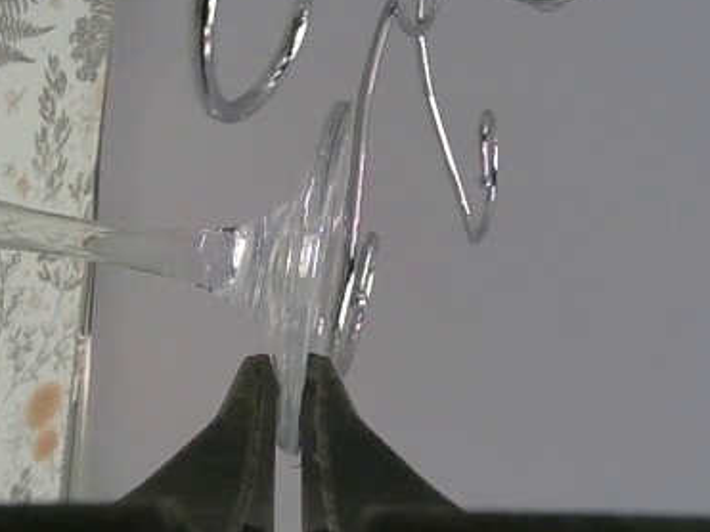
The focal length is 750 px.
Between the spot at [402, 222] and the spot at [263, 509], the one lying at greater depth is the spot at [402, 222].
Looking through the camera, the spot at [159, 374] is about 63 cm away.
The range from the camera to the spot at [69, 157] is 55 cm.
The distance from the camera to the spot at [295, 178] is 54 cm.
Along the camera's viewing axis, the spot at [588, 358] is 48 cm out.
The depth of the spot at [383, 119] is 51 cm.
